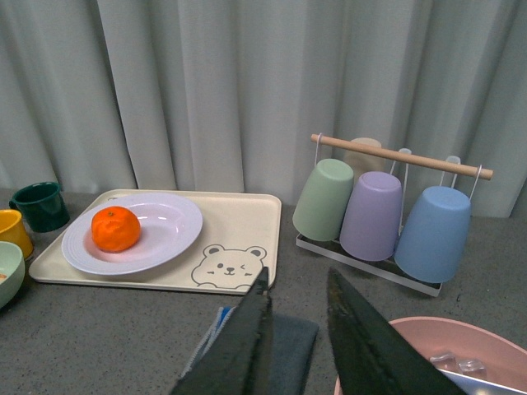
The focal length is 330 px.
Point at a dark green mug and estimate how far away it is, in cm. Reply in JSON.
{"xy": [39, 202], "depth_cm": 58.2}
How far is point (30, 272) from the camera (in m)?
0.50
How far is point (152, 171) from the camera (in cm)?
68.1
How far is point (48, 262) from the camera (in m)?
0.53
